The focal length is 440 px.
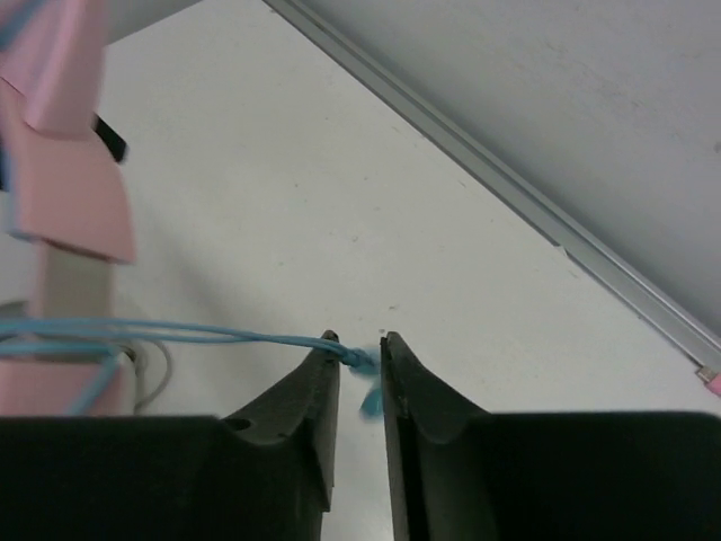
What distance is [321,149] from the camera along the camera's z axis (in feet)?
1.76

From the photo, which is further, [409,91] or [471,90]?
[409,91]

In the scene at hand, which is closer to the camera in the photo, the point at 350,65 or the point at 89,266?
the point at 89,266

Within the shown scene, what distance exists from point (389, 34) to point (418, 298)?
38.2 centimetres

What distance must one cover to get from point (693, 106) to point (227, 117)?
491mm

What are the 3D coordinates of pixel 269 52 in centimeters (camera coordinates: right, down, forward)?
(-13.4, -30.7, 61.1)

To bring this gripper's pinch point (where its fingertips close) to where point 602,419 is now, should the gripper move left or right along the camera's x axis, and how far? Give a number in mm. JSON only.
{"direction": "right", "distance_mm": 20}

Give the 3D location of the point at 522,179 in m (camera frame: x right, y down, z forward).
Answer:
(0.190, -0.114, 0.538)

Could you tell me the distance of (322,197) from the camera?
19.82 inches

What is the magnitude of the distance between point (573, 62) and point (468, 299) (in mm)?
250

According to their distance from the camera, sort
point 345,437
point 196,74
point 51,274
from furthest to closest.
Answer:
point 196,74
point 345,437
point 51,274

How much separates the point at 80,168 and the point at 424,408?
0.10 m

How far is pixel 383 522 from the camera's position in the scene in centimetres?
36.1

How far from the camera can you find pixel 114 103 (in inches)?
22.29

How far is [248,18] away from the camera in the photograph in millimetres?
642

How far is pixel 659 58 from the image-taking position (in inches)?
14.30

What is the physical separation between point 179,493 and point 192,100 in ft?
2.05

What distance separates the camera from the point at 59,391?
3.57 inches

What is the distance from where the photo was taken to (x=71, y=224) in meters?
0.10

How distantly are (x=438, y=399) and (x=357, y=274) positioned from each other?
0.38 meters

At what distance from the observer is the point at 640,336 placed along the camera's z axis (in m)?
0.43

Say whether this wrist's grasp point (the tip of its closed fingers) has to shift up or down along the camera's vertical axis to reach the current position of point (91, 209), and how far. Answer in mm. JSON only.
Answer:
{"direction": "up", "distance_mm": 39}

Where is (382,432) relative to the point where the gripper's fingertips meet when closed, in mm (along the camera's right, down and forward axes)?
(17, 117, 244)

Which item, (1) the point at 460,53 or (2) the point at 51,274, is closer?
(2) the point at 51,274

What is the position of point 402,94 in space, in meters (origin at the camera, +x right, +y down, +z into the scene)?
(0.050, -0.242, 0.596)

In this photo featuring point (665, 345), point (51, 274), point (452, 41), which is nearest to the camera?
point (51, 274)

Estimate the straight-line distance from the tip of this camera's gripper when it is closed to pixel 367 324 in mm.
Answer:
290
